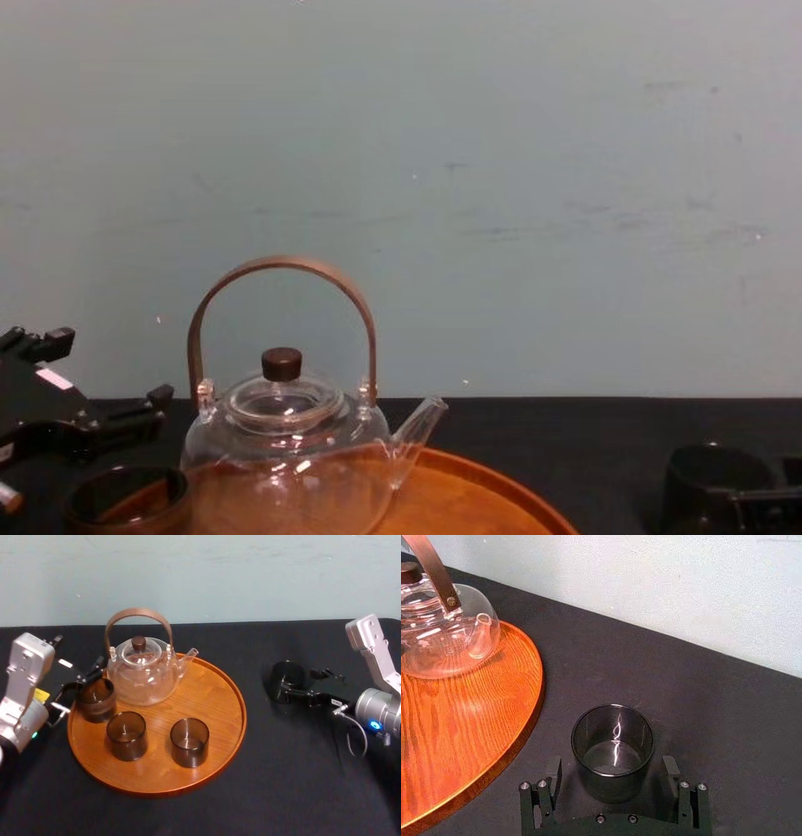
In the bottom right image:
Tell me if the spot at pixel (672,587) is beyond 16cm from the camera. Yes.
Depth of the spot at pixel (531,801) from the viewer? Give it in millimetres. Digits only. 144
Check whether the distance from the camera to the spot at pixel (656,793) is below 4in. No.
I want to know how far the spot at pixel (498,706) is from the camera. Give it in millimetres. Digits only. 286
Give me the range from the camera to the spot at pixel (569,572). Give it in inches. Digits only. 16.0
